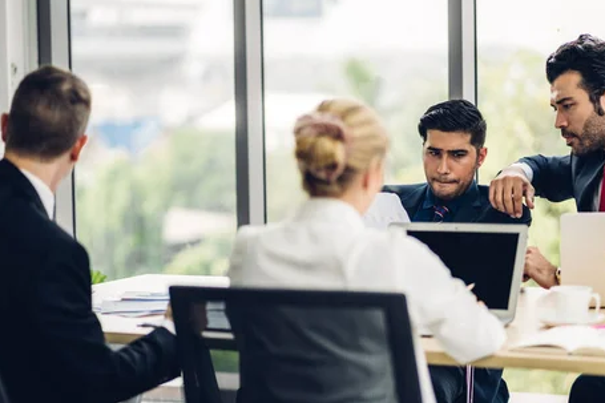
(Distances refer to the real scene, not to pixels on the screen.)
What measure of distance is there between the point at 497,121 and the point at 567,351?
206 centimetres

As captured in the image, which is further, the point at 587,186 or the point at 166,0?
the point at 166,0

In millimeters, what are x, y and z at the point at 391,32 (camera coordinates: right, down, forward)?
(357, -677, 4246)

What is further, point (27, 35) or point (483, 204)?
point (27, 35)

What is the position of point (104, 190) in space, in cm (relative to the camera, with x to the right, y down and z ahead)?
(-89, -5, 480)

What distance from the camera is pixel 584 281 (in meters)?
2.70

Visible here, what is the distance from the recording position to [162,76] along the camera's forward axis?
4623mm

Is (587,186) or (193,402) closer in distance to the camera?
(193,402)

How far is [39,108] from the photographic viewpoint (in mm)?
2182

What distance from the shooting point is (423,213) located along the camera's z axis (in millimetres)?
3489

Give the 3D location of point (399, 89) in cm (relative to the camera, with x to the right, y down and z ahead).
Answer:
(39, -45, 428)

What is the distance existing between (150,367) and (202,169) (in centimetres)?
244

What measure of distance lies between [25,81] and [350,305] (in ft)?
3.02

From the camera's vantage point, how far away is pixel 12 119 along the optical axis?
2.21 m

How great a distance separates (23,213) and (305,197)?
0.57 m

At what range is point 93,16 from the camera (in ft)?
15.7

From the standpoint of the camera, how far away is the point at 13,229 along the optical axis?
6.91ft

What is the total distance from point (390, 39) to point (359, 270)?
8.27 ft

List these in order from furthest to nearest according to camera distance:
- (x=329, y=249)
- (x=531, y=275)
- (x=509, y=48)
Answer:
(x=509, y=48), (x=531, y=275), (x=329, y=249)

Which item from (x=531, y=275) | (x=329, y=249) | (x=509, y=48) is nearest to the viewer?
(x=329, y=249)

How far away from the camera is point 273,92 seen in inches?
175

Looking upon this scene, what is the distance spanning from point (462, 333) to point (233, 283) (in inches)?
17.6

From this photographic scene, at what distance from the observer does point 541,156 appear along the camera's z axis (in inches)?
147
